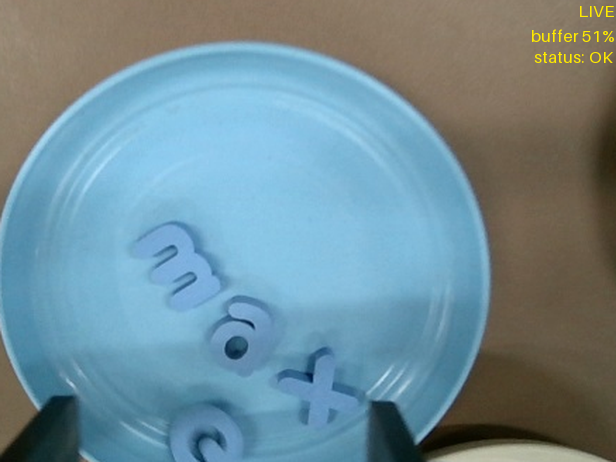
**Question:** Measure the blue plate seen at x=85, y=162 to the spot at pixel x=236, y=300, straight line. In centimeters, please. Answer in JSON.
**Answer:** {"value_cm": 8.5}

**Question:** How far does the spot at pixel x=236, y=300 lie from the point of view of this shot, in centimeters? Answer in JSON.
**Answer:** {"value_cm": 23.4}

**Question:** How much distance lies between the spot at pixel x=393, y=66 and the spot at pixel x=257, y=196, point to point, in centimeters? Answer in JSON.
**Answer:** {"value_cm": 7.7}

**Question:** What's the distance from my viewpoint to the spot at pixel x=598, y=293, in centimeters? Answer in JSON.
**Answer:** {"value_cm": 25.7}

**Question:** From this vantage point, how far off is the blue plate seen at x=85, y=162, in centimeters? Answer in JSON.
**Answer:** {"value_cm": 21.0}

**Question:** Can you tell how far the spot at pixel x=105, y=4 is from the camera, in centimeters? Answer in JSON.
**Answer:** {"value_cm": 20.9}

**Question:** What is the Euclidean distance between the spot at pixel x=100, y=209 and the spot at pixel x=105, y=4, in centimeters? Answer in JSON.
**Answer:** {"value_cm": 8.2}

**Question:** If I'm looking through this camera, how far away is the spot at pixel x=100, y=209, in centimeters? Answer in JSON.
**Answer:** {"value_cm": 22.2}

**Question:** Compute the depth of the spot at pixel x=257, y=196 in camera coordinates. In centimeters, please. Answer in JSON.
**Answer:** {"value_cm": 22.8}

